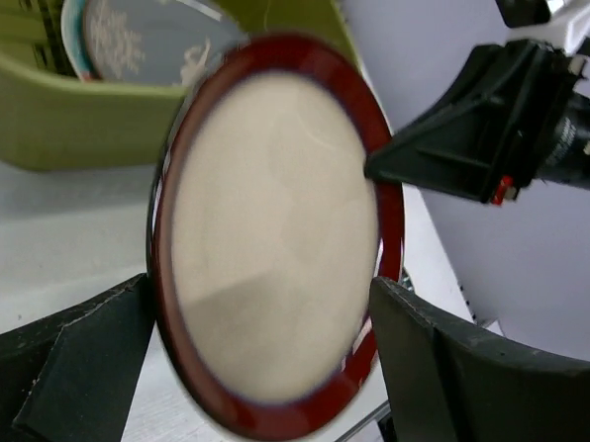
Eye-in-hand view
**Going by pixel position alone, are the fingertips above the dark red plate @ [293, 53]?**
No.

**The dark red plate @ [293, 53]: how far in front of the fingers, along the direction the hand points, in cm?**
10.8cm ahead.

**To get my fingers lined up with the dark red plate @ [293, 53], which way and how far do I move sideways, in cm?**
1.3cm to the right or so.

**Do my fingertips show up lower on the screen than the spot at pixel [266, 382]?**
No.

